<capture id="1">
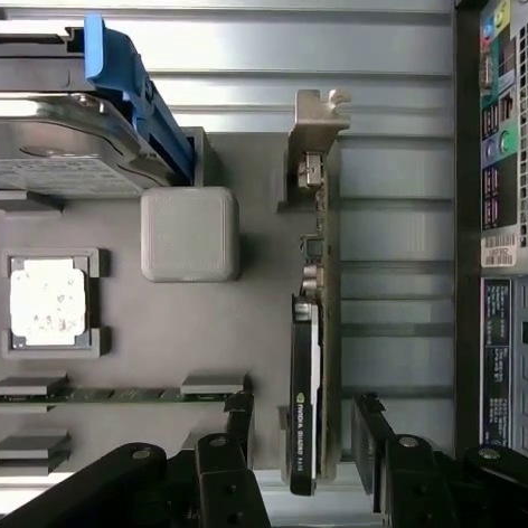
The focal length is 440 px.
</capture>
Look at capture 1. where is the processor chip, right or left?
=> Left.
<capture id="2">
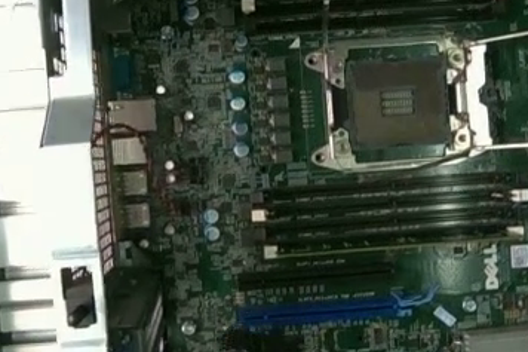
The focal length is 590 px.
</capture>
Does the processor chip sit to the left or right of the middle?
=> Right.
